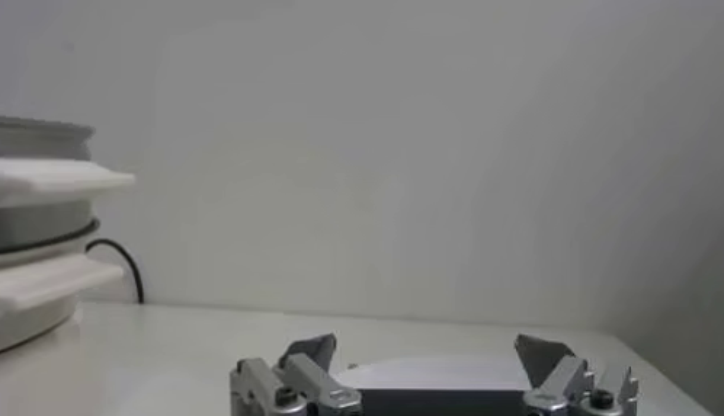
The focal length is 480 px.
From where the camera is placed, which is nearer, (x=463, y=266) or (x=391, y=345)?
(x=391, y=345)

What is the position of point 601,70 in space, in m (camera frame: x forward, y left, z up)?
(0.582, -0.302, 0.174)

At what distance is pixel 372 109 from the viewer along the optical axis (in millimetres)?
611

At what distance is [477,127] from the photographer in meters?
0.603

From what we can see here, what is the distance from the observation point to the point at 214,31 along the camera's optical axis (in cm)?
61.6

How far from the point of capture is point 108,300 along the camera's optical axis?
0.663 m

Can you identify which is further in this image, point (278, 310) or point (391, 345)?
point (278, 310)

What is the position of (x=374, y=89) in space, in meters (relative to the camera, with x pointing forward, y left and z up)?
(0.608, -0.017, 0.148)

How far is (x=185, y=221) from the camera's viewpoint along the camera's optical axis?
2.118ft

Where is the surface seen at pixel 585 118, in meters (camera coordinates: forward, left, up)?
(0.591, -0.286, 0.115)

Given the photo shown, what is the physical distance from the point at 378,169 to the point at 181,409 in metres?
0.354

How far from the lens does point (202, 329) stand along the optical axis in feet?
1.888

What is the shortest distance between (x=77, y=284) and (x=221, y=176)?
13.90 inches

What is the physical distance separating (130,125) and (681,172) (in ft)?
2.356

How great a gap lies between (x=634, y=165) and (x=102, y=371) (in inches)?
25.50

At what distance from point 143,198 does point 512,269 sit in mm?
495

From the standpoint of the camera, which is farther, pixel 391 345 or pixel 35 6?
pixel 35 6

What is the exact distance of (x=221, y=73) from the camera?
2.039 feet

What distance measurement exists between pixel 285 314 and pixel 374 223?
169 mm

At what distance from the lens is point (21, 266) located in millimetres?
285

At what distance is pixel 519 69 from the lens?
1.935 ft
